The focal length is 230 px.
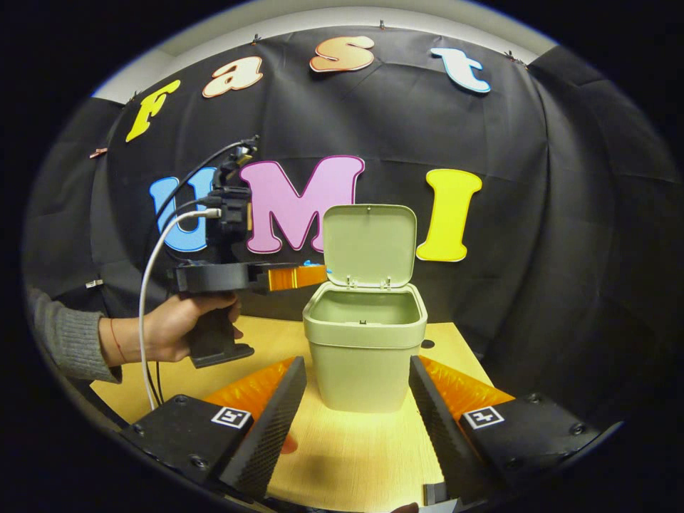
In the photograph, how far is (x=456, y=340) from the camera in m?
0.660

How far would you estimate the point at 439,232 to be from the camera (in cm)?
61.3

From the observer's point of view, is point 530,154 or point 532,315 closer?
point 530,154

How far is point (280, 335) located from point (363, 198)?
22.16 inches

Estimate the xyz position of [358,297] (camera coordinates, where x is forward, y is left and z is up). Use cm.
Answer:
(53.3, -3.9, -10.9)

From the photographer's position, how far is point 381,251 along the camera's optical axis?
1.589 feet

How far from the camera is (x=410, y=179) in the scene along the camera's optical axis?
56.5 cm

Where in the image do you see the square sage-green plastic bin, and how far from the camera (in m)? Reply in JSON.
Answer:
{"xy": [365, 350], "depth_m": 0.311}

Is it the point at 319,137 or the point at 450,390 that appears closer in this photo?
the point at 450,390

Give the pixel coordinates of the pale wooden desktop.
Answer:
(358,464)

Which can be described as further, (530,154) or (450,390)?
(530,154)

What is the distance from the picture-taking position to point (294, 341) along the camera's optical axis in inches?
27.14

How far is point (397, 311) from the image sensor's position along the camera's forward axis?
0.535 m

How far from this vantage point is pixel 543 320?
0.495 meters

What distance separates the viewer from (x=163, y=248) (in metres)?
0.684

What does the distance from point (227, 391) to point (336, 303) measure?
465mm

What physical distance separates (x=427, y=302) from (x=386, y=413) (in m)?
0.470

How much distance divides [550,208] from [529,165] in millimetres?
174

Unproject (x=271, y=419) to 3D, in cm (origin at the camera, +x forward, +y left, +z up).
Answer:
(7.0, 3.2, -7.6)
